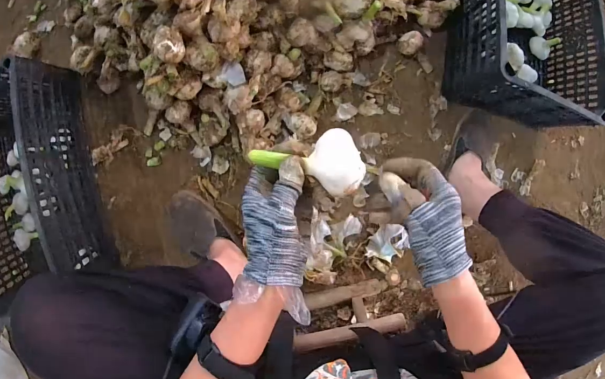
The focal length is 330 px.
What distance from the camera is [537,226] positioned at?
1.400ft

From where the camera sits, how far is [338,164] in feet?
0.962

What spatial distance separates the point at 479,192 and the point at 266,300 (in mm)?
428

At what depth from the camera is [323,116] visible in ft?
2.071

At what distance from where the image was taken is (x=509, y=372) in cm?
26.3

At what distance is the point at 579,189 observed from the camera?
0.676m

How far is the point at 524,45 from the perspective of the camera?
23.27 inches

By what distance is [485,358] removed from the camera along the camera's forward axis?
0.277 m

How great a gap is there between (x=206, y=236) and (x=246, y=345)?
0.331 metres

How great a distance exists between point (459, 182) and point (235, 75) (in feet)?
1.465

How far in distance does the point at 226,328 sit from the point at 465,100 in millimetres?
603

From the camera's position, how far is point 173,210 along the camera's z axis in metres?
0.621

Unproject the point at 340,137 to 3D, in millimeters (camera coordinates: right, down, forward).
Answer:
(35, -48, 301)

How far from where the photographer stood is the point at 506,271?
2.269ft

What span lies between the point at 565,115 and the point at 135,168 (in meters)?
0.879

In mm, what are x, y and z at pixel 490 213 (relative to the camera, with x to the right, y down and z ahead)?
(323, 37, 504)

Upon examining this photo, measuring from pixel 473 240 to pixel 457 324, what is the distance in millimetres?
462

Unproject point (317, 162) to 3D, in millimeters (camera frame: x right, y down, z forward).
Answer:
(14, -25, 302)
